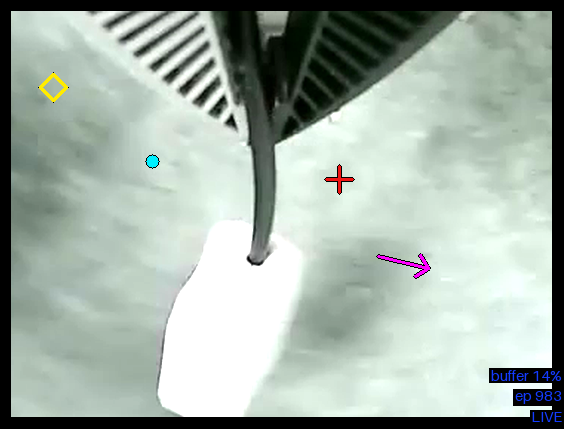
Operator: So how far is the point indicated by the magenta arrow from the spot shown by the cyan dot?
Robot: 112 mm
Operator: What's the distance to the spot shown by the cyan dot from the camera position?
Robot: 235 mm
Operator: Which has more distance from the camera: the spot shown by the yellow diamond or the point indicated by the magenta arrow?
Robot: the point indicated by the magenta arrow
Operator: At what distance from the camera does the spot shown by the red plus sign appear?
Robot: 256 mm
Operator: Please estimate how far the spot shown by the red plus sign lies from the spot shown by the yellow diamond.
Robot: 109 mm
